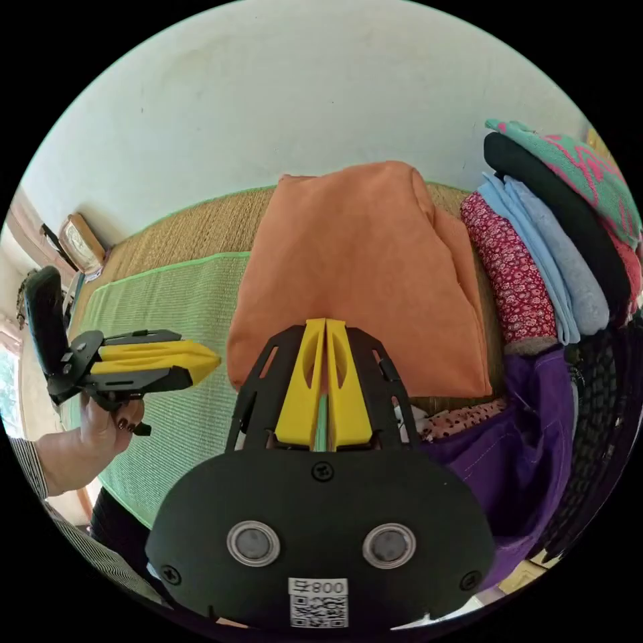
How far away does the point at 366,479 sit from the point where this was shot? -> 4.3 cm
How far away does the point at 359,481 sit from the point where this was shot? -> 4.2 cm
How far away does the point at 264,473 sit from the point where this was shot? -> 4.3 cm
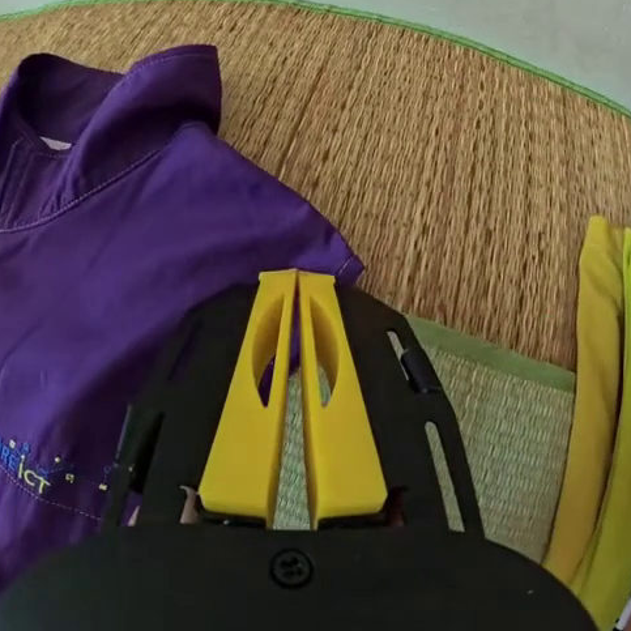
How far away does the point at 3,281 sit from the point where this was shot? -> 19.9 cm
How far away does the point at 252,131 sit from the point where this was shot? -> 24.0 cm
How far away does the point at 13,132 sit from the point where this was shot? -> 22.2 cm
